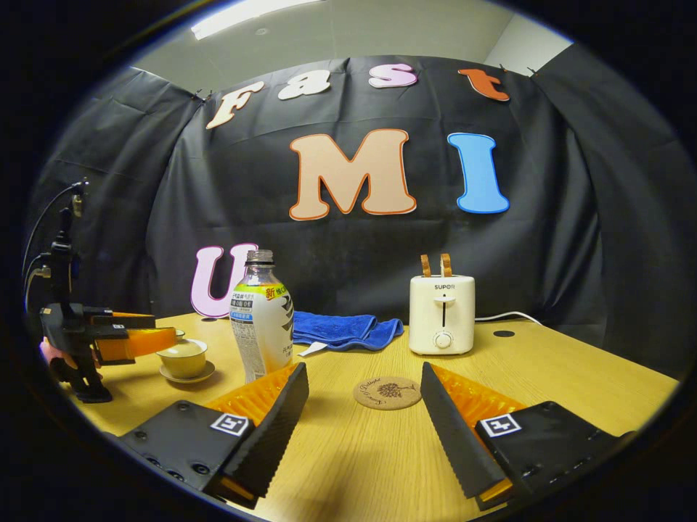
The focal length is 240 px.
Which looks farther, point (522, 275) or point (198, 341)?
point (522, 275)

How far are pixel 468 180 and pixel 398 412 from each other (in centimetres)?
65.6

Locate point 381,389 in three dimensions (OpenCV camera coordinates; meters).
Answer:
(0.042, 0.201, 0.273)

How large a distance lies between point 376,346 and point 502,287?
40.4cm

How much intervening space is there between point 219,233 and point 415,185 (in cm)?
72.3

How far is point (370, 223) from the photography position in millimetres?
655

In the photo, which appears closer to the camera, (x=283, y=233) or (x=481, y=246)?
(x=481, y=246)

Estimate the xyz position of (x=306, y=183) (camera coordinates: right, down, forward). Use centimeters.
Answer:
(-13.8, -27.7, 69.3)

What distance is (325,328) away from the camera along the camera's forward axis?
553 millimetres

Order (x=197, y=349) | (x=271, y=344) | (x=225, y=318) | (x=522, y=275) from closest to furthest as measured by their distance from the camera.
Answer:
(x=271, y=344) → (x=197, y=349) → (x=522, y=275) → (x=225, y=318)

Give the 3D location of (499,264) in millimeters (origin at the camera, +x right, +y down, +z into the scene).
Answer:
(413, 8, 544)

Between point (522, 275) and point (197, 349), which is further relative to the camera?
point (522, 275)

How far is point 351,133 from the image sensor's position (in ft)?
2.19

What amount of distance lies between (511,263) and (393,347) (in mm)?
414

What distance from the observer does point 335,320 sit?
613mm

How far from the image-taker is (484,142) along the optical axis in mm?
546

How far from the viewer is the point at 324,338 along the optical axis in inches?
18.46

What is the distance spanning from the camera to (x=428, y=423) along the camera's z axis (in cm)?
18.1

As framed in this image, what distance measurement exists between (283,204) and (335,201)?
17.9 centimetres

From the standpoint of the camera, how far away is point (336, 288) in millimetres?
694

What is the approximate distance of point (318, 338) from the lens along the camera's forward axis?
0.47 metres

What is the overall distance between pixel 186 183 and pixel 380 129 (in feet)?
2.80

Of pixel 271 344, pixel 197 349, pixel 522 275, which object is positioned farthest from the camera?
pixel 522 275
